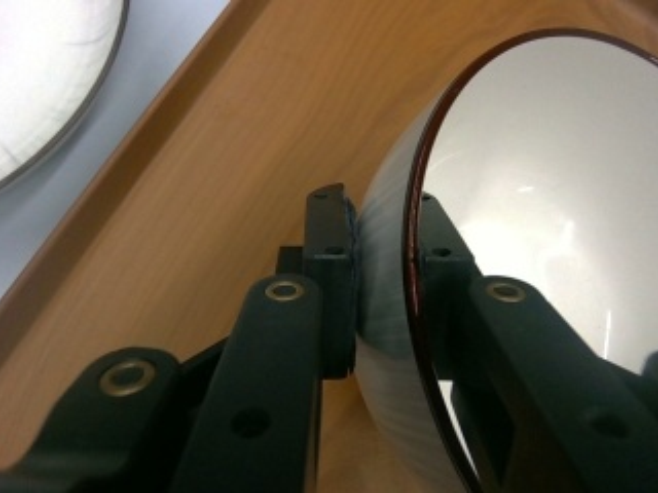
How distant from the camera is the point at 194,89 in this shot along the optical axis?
0.171m

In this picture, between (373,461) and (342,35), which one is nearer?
(373,461)

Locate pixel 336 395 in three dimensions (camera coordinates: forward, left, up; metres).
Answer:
(0.159, -0.003, -0.053)

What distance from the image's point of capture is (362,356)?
0.097 meters

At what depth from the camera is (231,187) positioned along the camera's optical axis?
170mm

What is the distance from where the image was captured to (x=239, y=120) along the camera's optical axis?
17.6cm

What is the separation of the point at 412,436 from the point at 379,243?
0.125 feet

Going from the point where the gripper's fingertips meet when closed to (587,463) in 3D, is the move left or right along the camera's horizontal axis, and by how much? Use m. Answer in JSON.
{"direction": "right", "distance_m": 0.019}

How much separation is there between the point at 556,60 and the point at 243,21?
120 mm

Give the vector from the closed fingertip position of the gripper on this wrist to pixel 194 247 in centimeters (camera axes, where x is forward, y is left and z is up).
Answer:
(5.5, 5.6, -0.5)

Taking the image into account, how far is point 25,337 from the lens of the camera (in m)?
0.148

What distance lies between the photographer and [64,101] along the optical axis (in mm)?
154

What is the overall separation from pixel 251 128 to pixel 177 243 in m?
0.053

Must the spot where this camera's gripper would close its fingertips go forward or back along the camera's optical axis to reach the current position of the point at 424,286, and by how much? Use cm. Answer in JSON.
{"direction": "back", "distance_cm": 2.6}

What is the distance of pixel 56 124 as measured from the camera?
0.145 metres

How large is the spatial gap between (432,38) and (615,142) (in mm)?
92

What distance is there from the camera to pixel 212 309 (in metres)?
0.159

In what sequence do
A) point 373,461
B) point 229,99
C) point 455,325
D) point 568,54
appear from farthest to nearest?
point 229,99 → point 373,461 → point 568,54 → point 455,325

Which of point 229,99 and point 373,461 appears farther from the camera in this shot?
point 229,99

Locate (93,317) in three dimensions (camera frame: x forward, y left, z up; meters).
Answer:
(0.153, 0.080, -0.024)

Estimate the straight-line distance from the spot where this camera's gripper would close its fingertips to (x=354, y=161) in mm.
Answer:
78

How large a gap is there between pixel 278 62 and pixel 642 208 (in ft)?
0.486

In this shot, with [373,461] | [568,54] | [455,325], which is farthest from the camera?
[373,461]

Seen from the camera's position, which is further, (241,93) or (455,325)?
(241,93)

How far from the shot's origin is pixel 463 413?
0.075 m

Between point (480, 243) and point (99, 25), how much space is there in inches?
6.18

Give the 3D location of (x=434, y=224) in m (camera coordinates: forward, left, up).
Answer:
(0.095, -0.023, 0.005)
